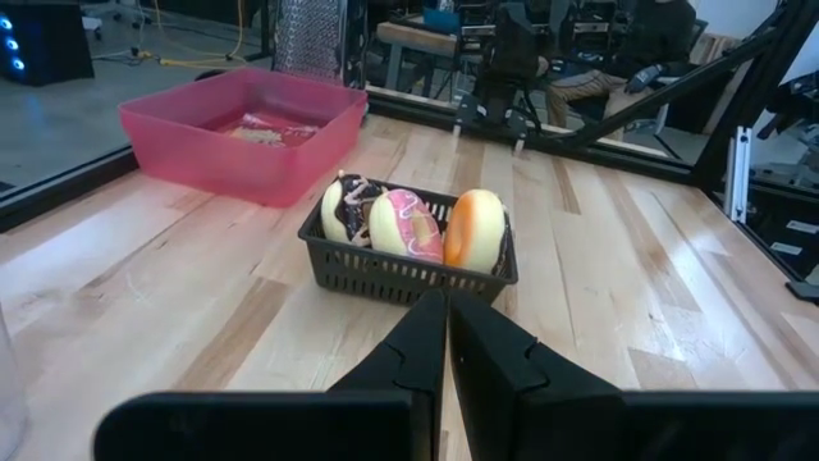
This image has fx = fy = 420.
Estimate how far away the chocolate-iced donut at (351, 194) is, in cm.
32.0
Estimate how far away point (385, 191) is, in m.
0.352
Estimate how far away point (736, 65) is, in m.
0.604
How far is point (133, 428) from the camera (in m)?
0.035
